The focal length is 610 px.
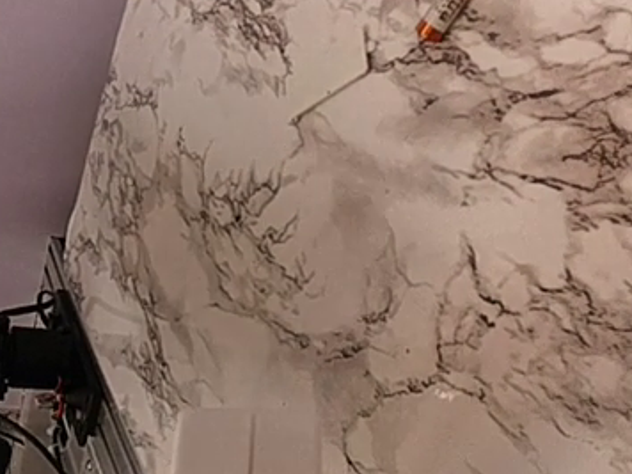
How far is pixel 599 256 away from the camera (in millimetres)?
164

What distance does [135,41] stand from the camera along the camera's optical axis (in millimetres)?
541

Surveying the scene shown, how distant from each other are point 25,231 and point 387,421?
0.62m

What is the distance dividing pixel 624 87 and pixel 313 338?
0.543 feet

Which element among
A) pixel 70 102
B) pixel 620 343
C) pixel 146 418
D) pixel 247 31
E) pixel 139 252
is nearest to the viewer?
pixel 620 343

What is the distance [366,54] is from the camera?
0.858 feet

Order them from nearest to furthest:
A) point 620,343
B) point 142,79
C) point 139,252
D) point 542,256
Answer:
point 620,343
point 542,256
point 139,252
point 142,79

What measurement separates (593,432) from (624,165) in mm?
74

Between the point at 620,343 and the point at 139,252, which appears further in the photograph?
the point at 139,252

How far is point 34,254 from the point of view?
726 millimetres

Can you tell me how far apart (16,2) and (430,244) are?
58.6 centimetres

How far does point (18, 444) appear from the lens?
2.519 feet

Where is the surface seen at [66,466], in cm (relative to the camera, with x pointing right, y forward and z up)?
(-24.8, 55.8, -23.7)

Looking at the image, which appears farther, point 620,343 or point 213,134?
point 213,134

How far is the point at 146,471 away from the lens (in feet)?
1.30

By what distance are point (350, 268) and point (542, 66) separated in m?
0.11

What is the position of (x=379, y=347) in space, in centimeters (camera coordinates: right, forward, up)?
(2.5, 23.4, -4.2)

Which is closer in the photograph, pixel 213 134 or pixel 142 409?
pixel 213 134

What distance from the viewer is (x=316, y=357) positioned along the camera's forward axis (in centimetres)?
26.5

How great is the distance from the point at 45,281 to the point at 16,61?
28.9cm

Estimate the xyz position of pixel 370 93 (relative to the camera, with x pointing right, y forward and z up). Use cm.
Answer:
(2.4, 25.7, 6.1)

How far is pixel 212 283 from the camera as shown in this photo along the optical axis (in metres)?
0.35

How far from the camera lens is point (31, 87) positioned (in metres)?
0.64
